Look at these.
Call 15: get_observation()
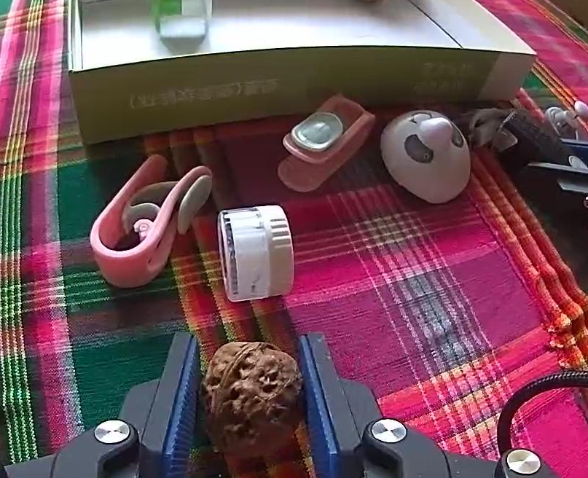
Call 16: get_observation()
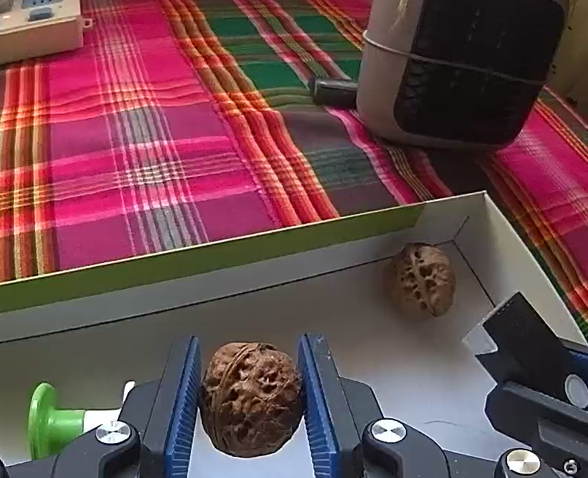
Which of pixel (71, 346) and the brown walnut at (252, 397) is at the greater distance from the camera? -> pixel (71, 346)
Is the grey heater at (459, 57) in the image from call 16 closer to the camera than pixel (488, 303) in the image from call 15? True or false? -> False
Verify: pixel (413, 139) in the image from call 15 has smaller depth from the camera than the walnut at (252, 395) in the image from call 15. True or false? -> False
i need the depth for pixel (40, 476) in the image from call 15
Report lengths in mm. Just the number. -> 65
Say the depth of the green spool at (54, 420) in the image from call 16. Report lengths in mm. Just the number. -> 107
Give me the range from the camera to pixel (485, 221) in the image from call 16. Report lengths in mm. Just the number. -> 196
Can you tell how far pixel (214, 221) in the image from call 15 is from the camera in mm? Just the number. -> 157
